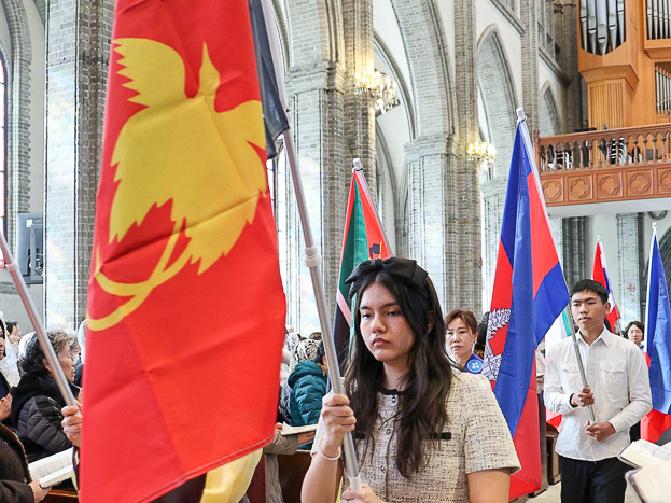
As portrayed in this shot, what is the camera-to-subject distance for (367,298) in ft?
6.77

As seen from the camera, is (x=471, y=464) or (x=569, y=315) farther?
(x=569, y=315)

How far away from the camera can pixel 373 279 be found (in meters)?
2.07

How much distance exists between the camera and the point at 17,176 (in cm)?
1324

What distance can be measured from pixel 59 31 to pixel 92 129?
3.14 ft

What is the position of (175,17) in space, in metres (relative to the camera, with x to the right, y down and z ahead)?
(-0.33, -0.48, 1.75)

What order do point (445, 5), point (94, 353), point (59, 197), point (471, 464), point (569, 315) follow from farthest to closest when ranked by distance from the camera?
point (445, 5), point (59, 197), point (569, 315), point (471, 464), point (94, 353)

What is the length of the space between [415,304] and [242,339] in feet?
1.74

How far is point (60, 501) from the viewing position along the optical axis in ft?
10.6

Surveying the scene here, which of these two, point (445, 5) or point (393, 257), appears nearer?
point (393, 257)

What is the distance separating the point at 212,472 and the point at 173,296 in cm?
70

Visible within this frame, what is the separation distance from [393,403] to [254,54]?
892 millimetres

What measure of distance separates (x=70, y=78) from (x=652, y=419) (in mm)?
5774

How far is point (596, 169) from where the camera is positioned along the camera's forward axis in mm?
15192

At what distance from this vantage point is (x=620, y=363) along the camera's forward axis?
4.33 m

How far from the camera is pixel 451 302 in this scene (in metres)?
14.6

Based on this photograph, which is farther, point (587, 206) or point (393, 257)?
point (587, 206)

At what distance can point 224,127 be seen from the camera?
1742 mm

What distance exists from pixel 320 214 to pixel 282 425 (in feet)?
23.2

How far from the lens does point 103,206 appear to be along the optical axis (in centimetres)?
169

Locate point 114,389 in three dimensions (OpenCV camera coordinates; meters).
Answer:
(-0.42, 0.26, 1.56)

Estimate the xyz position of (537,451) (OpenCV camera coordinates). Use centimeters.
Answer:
(105, 104, 435)

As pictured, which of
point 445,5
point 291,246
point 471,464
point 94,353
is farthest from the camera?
point 445,5
